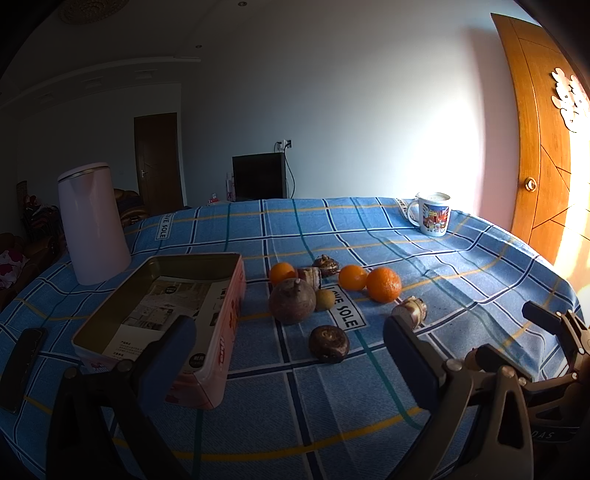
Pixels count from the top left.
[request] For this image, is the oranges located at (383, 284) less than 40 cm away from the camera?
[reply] Yes.
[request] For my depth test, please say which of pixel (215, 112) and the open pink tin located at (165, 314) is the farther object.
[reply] pixel (215, 112)
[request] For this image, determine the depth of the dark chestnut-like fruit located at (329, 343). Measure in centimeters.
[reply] 18.1
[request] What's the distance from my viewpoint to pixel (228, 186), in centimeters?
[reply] 248.0
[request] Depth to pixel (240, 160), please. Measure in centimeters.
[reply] 203.4
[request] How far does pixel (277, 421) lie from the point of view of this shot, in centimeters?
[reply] 13.2
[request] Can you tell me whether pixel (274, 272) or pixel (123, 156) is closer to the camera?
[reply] pixel (274, 272)
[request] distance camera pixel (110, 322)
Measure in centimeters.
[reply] 19.2
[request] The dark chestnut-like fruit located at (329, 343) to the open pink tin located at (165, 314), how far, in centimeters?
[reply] 20.1
